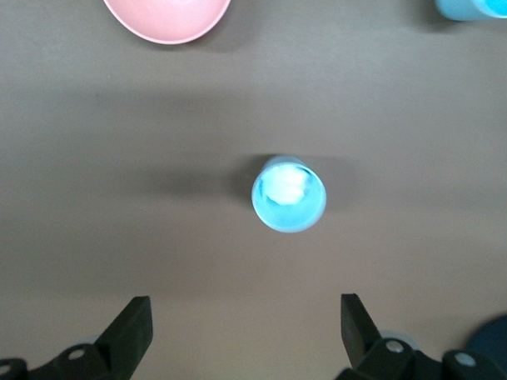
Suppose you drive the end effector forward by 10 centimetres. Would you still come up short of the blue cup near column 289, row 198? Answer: Yes
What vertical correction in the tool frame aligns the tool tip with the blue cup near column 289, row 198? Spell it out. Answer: Up: one centimetre
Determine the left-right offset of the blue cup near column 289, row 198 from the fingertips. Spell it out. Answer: Right: four centimetres
